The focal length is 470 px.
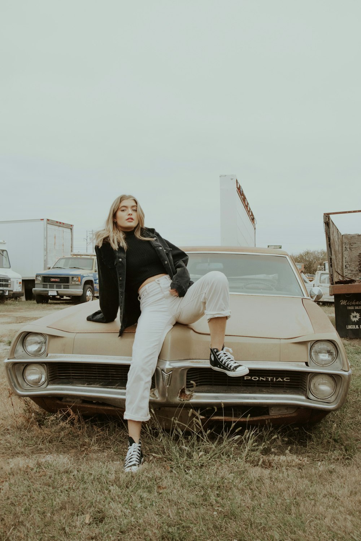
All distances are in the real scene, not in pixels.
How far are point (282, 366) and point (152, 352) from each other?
78 centimetres

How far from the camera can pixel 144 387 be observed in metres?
2.70

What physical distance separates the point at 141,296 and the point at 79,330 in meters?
0.48

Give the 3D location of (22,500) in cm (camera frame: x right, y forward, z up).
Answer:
(-76, 225, -111)

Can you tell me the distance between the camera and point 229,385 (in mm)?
2926

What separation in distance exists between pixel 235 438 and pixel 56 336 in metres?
1.31

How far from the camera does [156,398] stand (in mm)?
2801

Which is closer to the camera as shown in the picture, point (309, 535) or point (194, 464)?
point (309, 535)

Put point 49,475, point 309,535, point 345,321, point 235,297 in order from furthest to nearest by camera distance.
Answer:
point 345,321 → point 235,297 → point 49,475 → point 309,535

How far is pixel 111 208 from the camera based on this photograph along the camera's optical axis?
3357mm

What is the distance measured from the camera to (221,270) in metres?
4.46

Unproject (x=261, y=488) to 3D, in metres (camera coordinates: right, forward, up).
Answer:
(0.41, 2.35, -1.10)

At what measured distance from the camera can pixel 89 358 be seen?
2.98 metres

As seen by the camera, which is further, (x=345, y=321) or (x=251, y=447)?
(x=345, y=321)

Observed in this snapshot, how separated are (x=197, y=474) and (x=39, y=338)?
4.52 feet

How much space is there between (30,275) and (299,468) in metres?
17.4

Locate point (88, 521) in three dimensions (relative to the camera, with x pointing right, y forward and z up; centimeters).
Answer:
(-41, 209, -112)

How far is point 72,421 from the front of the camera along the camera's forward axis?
3.21 m

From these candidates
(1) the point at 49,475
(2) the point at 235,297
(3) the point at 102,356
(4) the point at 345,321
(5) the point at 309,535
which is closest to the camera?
(5) the point at 309,535

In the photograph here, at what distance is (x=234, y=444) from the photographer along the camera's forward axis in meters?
2.83

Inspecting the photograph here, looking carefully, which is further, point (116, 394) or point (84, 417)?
point (84, 417)

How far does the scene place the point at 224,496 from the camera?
7.46 feet

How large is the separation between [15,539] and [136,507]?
54 cm
